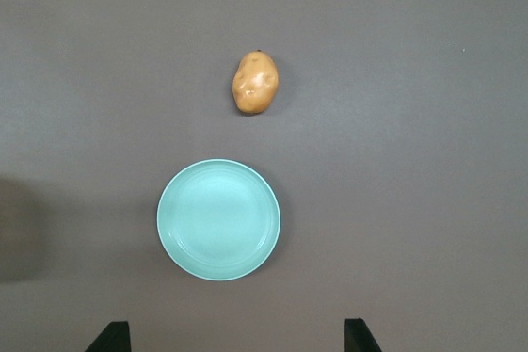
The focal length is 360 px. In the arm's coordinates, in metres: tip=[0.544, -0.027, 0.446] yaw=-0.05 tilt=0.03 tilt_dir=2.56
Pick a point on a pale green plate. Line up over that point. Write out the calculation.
Pale green plate: pixel (219, 220)
Where the gripper would land: (266, 194)
Error right in the image: about -0.077 m
Error up in the image: about -0.042 m
Image right, in the arm's axes = (cos(yaw), sin(yaw)) = (cos(-0.05), sin(-0.05)) = (0.999, -0.050)
Image up, in the arm's axes = (-sin(yaw), cos(yaw)) = (0.050, 0.999)
Move = error right * image right + error up * image up = -0.077 * (0.999, -0.050) + (-0.042) * (0.050, 0.999) = (-0.079, -0.038) m
New position = tip + move = (0.544, -0.027) + (-0.079, -0.038) = (0.465, -0.065) m
Distance to move = sqrt((-0.079)^2 + (-0.038)^2) = 0.088 m
Lined up to begin with (within 0.02 m)? 0.088 >= 0.02, so no
